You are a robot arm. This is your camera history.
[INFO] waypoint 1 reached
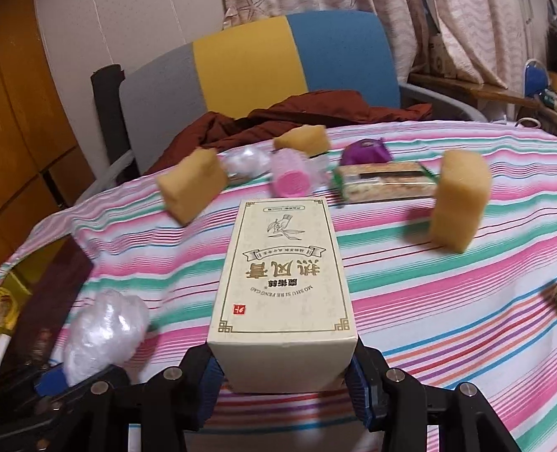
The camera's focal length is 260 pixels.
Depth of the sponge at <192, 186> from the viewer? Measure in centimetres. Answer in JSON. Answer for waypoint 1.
{"result_cm": 26.0}
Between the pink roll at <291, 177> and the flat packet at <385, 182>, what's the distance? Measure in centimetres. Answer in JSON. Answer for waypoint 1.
{"result_cm": 8.7}
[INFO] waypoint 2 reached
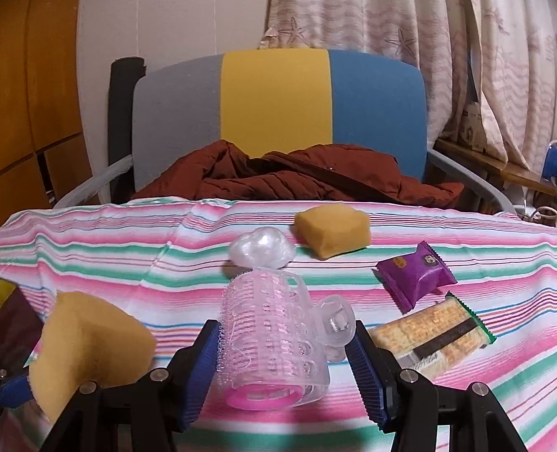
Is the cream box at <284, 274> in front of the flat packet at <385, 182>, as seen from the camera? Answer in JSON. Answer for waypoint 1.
{"result": true}
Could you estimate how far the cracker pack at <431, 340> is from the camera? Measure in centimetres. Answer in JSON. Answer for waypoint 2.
{"result_cm": 13.3}
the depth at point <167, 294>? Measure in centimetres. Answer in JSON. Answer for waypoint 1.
{"result_cm": 18.8}
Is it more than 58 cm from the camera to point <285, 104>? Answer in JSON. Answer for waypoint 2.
{"result": true}
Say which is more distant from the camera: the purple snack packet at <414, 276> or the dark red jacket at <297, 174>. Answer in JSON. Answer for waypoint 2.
{"result": "dark red jacket"}
